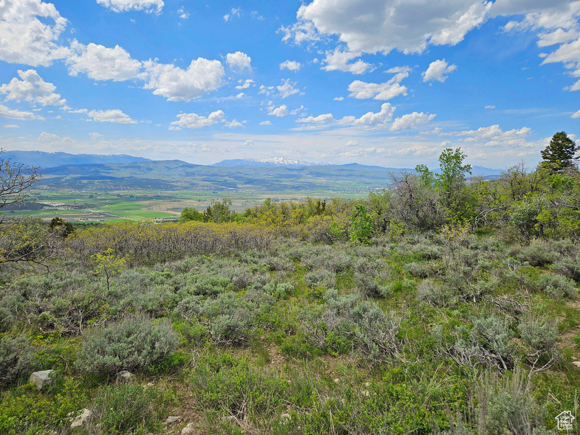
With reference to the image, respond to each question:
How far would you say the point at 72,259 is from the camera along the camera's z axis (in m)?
12.5

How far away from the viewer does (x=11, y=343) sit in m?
3.86

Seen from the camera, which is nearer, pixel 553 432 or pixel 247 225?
pixel 553 432

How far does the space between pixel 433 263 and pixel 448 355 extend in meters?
5.14

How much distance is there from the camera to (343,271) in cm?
1016

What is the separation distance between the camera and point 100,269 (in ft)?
28.7

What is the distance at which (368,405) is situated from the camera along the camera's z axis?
2.89 m

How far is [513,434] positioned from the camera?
228 cm

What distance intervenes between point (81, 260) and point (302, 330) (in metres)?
13.6

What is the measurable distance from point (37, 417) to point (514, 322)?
8.01 m

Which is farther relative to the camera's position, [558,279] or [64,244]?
[64,244]

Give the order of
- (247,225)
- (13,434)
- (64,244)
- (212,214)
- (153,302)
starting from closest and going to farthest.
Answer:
(13,434) → (153,302) → (64,244) → (247,225) → (212,214)

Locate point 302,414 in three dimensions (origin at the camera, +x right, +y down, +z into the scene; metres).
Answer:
(0.15, 2.49, 2.94)

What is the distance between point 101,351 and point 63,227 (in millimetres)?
4232

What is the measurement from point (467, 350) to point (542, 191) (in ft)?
62.2

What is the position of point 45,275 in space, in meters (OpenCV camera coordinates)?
(-8.23, 1.95, 7.80)

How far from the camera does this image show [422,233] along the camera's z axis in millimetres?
16844

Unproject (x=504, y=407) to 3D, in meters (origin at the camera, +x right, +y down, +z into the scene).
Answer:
(2.20, 1.95, 2.38)

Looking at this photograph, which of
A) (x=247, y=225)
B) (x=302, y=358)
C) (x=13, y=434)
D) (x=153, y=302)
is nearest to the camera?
(x=13, y=434)

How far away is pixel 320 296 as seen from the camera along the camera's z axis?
25.5 ft

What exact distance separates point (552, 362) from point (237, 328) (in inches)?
229

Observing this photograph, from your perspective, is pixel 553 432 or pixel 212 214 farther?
pixel 212 214

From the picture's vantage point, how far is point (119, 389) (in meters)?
3.50
